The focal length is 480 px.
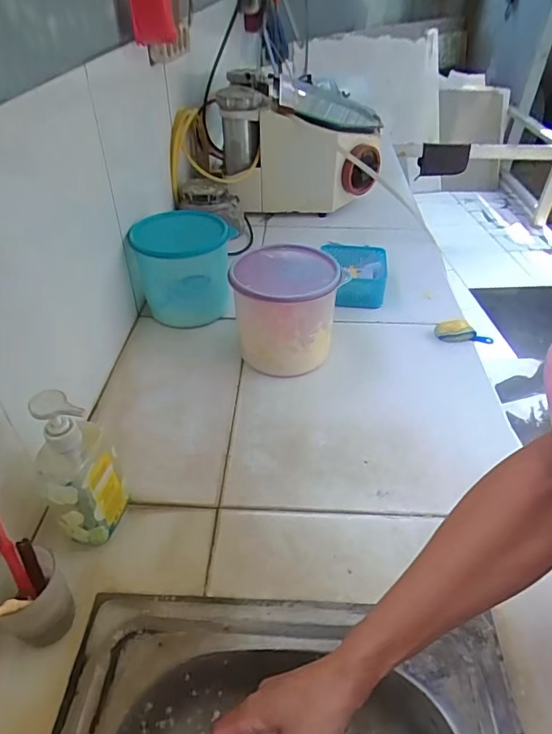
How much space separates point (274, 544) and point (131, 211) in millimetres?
1049

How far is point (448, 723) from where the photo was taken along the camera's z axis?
42.0 centimetres

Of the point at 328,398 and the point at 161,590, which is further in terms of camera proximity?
the point at 328,398

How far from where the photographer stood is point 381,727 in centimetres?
48.7

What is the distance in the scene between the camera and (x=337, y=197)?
1.157 meters

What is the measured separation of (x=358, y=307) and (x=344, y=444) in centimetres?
32.1

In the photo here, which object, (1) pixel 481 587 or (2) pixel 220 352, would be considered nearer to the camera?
(1) pixel 481 587

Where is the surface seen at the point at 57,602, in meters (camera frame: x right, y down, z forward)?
(-0.205, 0.222, 0.445)

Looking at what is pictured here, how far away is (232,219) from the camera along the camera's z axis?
109.1 cm

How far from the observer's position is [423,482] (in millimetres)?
601

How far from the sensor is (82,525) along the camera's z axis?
509mm

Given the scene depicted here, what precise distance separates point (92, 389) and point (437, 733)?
1.095 metres

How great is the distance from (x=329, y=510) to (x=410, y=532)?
0.096 metres

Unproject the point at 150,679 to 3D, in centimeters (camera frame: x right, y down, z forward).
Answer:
(-12.0, 29.8, 45.0)

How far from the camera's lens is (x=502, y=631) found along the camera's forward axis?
466mm

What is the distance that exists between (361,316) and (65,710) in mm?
690

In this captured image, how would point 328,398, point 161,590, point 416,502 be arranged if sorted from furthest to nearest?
point 328,398 → point 416,502 → point 161,590

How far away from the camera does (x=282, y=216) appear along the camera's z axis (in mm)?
1187

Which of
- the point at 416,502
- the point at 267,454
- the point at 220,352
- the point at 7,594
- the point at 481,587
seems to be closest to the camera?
the point at 481,587

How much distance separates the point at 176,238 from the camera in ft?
2.717

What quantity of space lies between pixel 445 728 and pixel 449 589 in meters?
0.158

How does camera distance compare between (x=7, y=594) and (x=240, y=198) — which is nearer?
(x=7, y=594)

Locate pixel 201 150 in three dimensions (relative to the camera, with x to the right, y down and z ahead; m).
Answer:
(-0.206, -0.603, 1.334)
